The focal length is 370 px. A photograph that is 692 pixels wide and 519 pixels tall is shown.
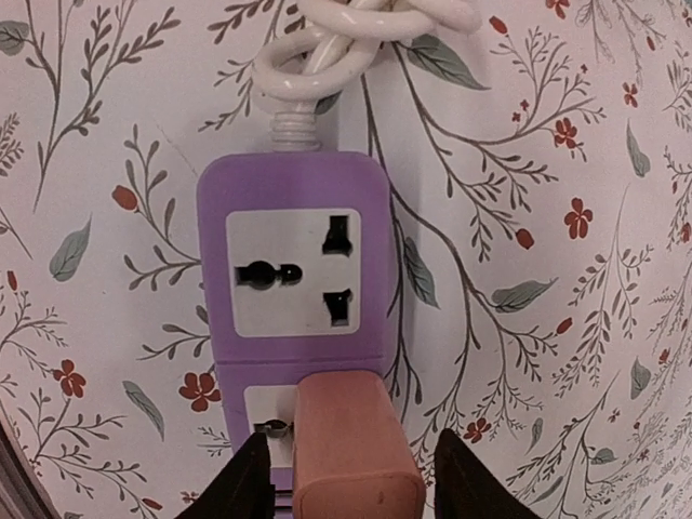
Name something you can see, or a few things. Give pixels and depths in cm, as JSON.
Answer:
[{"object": "orange plug", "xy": [351, 443], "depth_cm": 7.0}, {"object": "purple power strip", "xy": [291, 177], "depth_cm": 8.7}]

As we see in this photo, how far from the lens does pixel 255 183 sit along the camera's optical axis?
8.6cm

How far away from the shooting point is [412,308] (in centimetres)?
13.2

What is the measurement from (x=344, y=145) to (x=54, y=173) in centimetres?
10.8

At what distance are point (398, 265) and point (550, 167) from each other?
0.073 m

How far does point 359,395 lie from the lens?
0.088m

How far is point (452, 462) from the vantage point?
74 millimetres

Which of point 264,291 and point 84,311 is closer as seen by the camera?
point 264,291

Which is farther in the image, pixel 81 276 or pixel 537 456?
pixel 537 456

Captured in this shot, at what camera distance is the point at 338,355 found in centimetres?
9.9

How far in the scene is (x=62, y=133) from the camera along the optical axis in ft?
0.331

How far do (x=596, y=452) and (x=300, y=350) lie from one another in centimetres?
21.1

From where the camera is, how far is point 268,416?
0.333 ft

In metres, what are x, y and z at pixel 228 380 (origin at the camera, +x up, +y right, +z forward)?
(-0.035, -0.034, 0.097)

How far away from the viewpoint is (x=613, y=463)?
0.597 ft

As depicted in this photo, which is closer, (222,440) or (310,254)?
(310,254)

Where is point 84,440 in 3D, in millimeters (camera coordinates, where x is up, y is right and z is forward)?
(-88, -125, 130)

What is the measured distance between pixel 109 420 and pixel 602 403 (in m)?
0.252
